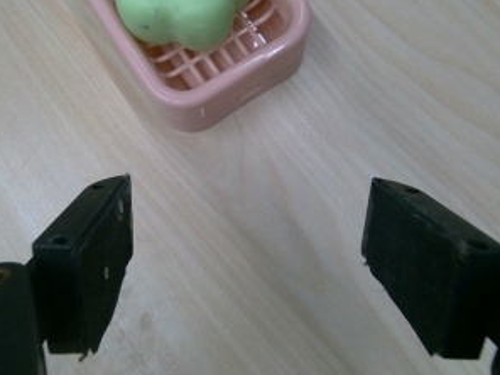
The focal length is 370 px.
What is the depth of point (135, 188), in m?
0.19
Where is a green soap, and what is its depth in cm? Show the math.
Location: (179, 5)
Endpoints: (119, 10), (239, 10)
Size in the image = 239 − 119 = 120 px
Actual size ≈ 5.2 cm
Depth = focal length × actual size / size in the image = 370 × 5.2 / 120 = 16.0 cm
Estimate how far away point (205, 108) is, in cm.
17.0
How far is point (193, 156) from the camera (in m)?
0.19
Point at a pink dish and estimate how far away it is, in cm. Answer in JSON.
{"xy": [198, 92], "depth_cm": 16.3}
